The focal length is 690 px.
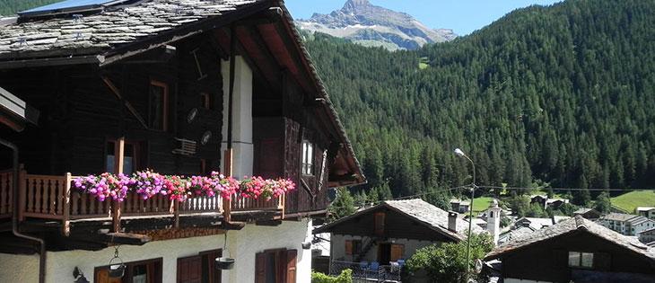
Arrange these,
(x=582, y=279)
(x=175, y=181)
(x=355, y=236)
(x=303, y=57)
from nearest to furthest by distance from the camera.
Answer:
(x=175, y=181), (x=303, y=57), (x=582, y=279), (x=355, y=236)

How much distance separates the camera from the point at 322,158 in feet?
64.0

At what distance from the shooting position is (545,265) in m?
33.8

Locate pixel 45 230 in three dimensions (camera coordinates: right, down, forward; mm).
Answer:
(-4021, 1266, 9766)

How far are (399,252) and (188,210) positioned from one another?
3712cm

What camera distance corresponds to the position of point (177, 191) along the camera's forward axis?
433 inches

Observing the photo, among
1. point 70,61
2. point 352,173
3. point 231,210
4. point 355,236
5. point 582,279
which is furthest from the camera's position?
point 355,236

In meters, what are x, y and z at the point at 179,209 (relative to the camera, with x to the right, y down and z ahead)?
(-2.50, 1.15, 11.55)

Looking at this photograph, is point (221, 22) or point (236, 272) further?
point (236, 272)

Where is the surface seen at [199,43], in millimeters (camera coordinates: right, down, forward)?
(-2661, -2036, 14266)

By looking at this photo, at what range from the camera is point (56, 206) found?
9.63 m

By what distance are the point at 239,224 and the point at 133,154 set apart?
7.70ft

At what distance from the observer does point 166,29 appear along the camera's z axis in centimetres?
1052

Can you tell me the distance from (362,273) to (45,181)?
35230 millimetres

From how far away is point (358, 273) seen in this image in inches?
1716

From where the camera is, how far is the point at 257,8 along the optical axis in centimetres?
1323

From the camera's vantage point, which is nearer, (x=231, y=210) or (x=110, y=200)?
(x=110, y=200)

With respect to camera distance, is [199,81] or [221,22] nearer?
[221,22]

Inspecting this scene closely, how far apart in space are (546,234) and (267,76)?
22.5m

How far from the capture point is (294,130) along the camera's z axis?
17203 mm

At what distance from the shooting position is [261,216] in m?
14.4

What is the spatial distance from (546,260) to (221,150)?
920 inches

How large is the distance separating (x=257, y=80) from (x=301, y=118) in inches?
64.1
